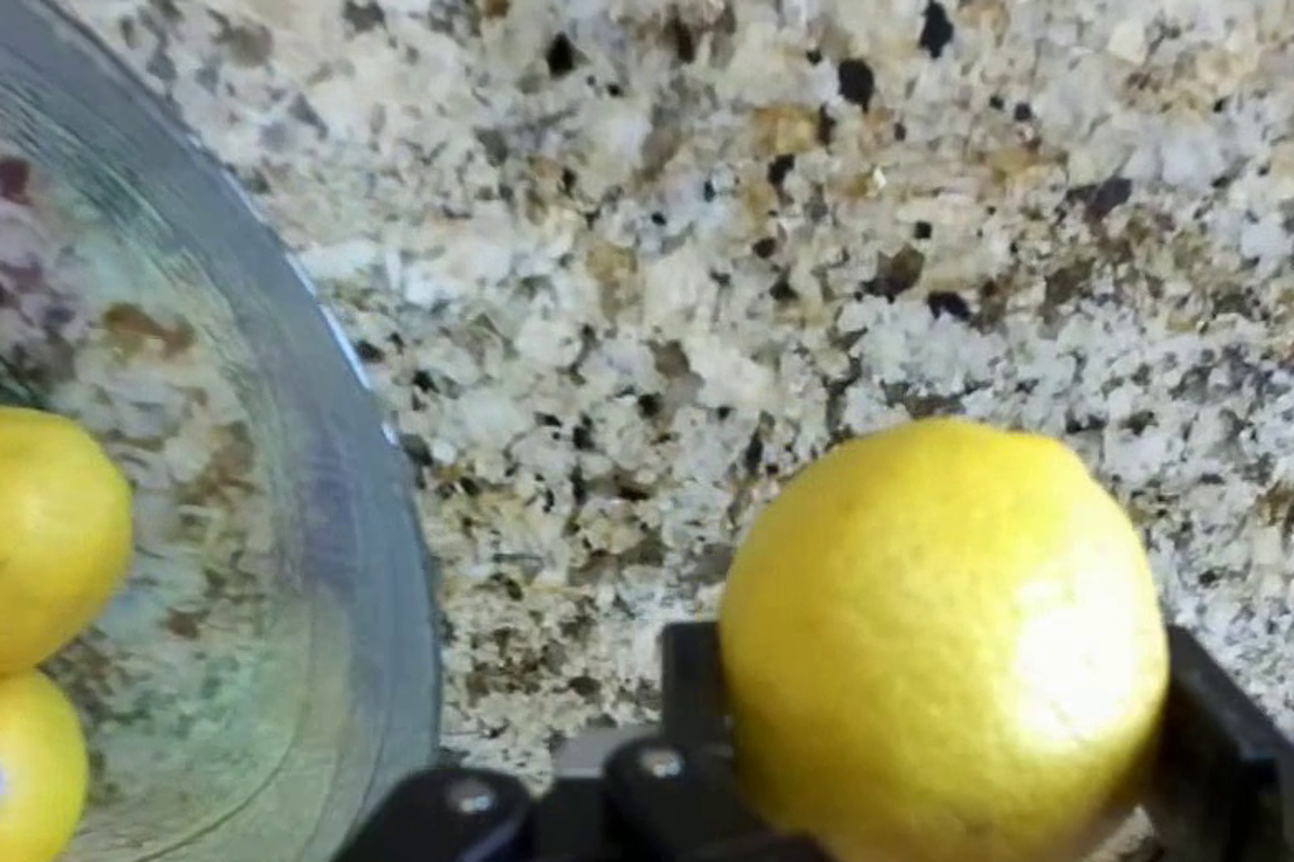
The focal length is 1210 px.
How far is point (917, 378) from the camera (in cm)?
33.0
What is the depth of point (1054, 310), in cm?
32.5
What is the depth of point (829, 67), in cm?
29.1
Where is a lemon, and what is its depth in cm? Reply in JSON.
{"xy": [940, 626], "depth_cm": 13.7}
